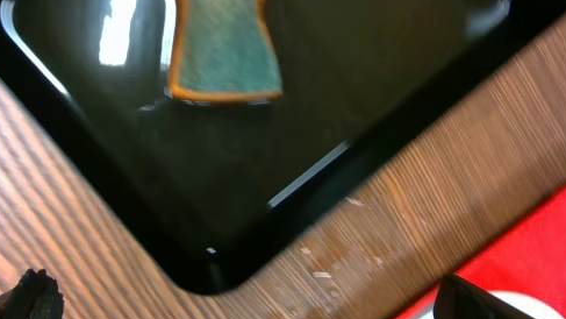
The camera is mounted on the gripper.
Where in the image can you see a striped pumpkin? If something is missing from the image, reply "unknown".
unknown
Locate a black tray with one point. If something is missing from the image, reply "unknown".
(375, 80)
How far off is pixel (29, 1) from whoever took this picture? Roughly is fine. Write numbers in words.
one hundred seventy-six millimetres
